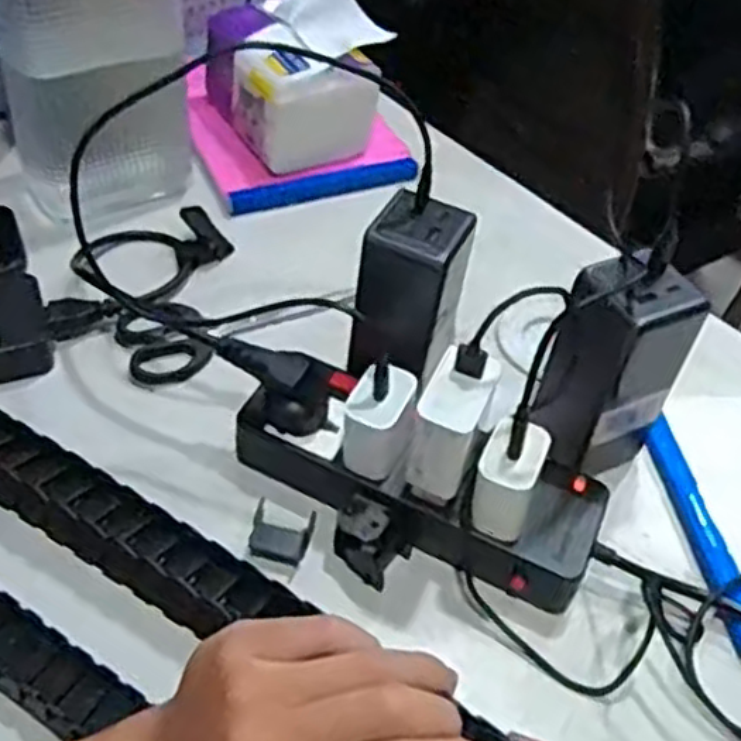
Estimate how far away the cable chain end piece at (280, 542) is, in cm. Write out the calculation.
Edge pixels: (288, 508), (272, 569)
Real size ≈ 3.3 cm
Size in the image = sqrt((288 - 272)^2 + (569 - 508)^2) = 63 px
Focal length ≈ 890 px
Distance = focal length * real size / size in the image = 890 * 3.3 / 63 = 46.6 cm
